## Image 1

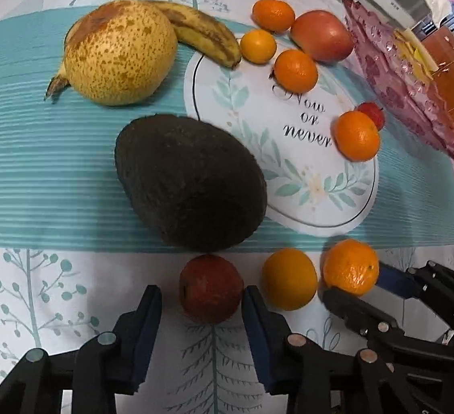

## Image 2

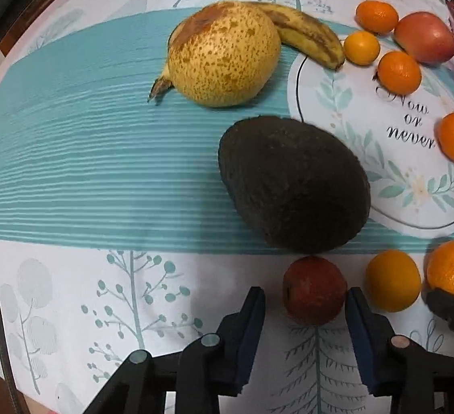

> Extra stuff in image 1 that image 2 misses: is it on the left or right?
right
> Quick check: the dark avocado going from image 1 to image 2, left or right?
right
